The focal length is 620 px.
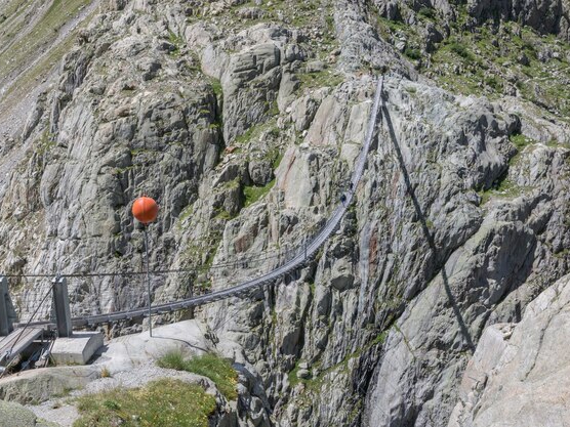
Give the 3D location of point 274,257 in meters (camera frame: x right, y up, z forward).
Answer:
(-0.44, -1.82, 25.71)

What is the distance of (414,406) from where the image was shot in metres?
24.3

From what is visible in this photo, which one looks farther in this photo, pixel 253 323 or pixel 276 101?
pixel 276 101

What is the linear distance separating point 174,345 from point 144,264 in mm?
14818

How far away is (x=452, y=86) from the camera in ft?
108

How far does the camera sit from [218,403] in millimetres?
12405

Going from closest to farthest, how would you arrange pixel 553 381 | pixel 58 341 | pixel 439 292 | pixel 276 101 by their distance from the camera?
pixel 553 381, pixel 58 341, pixel 439 292, pixel 276 101

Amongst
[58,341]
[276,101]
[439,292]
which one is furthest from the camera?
[276,101]

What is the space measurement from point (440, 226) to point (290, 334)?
24.4ft

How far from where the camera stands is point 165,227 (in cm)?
2872

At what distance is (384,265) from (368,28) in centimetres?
1363

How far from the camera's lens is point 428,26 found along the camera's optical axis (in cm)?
3608

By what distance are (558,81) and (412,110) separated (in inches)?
617

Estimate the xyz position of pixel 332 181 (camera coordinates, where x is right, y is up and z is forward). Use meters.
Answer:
(2.00, 1.33, 26.02)

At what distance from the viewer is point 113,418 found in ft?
34.7

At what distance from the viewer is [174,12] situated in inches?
1356

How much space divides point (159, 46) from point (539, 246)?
21.0m

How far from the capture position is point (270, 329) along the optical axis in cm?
2546

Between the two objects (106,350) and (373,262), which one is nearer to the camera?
(106,350)

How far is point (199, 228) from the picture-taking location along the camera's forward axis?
27.9 meters

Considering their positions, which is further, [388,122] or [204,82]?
[204,82]

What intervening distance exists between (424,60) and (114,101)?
16820 millimetres

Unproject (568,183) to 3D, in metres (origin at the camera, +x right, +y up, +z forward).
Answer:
(11.62, 1.22, 25.44)
